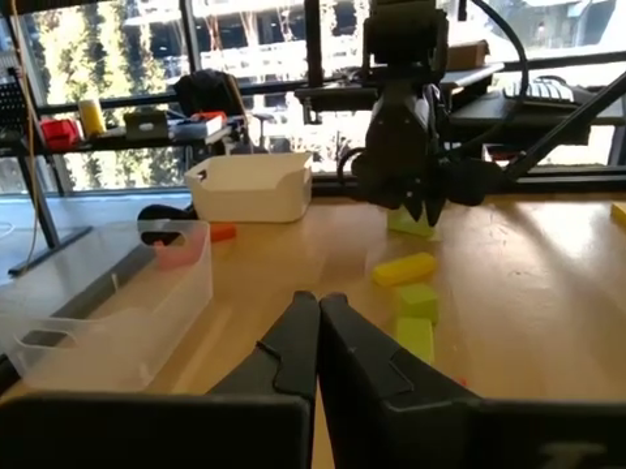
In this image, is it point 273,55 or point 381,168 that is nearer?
point 381,168

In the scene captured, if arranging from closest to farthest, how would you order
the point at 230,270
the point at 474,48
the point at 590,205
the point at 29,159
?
the point at 230,270 → the point at 590,205 → the point at 474,48 → the point at 29,159

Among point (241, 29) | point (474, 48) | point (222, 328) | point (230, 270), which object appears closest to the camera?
point (222, 328)

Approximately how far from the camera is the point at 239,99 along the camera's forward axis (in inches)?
93.12

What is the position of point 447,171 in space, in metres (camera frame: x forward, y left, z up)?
(0.500, -0.153, 0.073)

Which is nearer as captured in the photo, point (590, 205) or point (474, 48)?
point (590, 205)

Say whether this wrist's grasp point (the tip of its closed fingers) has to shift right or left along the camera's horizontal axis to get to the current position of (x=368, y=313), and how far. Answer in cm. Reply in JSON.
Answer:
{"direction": "right", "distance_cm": 5.3}

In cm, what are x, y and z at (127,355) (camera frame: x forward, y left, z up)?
(32.2, 14.8, -9.6)

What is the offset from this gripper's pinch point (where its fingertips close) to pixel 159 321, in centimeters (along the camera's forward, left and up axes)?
(24.4, 13.4, -5.5)

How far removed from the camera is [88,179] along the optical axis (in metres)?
3.471

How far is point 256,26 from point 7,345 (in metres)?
2.926

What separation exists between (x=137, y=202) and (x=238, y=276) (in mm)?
3208

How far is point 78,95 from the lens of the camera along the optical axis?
308.2 cm

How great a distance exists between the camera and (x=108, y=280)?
1.599 feet

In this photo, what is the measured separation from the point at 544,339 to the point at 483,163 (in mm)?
203

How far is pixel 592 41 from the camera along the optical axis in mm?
2821

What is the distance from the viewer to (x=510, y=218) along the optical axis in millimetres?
634

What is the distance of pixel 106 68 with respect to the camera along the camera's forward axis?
2997 mm

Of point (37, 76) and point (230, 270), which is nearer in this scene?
point (230, 270)

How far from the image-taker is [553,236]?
1.860 feet

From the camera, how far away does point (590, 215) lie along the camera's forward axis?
24.65 inches

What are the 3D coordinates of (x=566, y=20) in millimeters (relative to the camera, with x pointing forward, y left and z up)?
(2793, -1588, 1351)

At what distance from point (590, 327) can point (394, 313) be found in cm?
16.4

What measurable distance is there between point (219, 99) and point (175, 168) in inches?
47.97

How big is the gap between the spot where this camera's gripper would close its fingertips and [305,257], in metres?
0.445

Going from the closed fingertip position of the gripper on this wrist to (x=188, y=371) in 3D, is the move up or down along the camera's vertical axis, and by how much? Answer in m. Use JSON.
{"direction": "down", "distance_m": 0.099}

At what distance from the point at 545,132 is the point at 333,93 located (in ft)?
1.689
